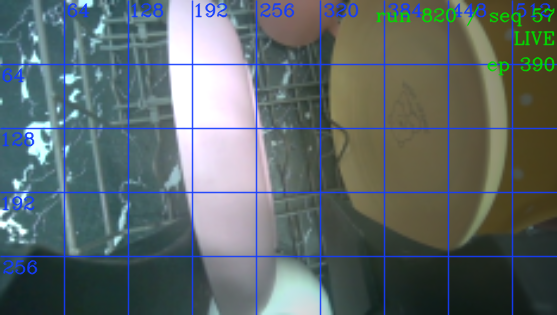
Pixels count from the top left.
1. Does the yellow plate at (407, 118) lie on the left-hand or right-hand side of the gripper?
Right.
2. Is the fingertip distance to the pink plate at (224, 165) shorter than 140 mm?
Yes.
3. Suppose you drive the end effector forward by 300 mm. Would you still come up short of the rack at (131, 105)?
No.
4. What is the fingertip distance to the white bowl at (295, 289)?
128 mm.
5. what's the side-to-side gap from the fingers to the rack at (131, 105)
130 mm left.
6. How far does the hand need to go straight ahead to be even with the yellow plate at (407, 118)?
74 mm.
